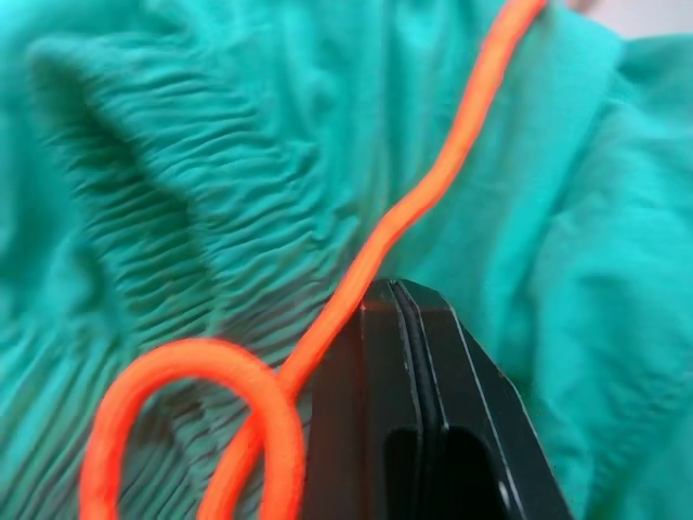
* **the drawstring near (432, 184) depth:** 8.8 cm
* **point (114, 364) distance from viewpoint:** 8.2 cm
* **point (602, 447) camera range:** 8.1 cm
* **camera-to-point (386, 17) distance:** 10.0 cm
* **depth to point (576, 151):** 9.3 cm
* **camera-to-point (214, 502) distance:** 6.9 cm
